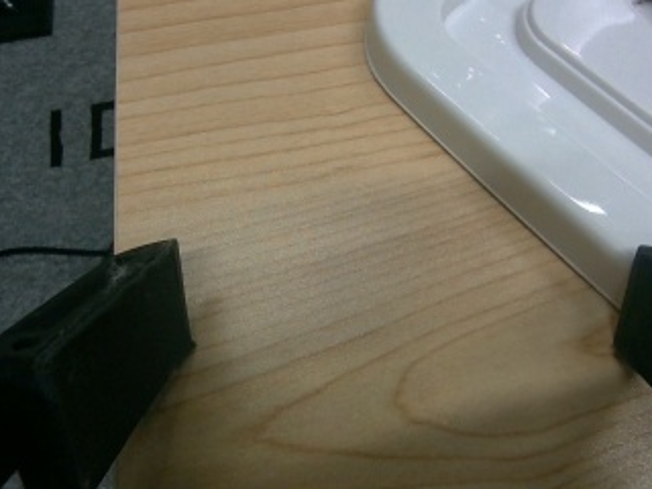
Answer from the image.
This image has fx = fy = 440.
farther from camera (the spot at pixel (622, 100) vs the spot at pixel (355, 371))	The spot at pixel (622, 100).
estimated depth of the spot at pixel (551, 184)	0.099 m.
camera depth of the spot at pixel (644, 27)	0.130 m.
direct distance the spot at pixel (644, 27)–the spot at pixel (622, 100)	0.035 m.
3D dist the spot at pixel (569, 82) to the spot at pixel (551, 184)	0.044 m.
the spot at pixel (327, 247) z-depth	0.109 m.
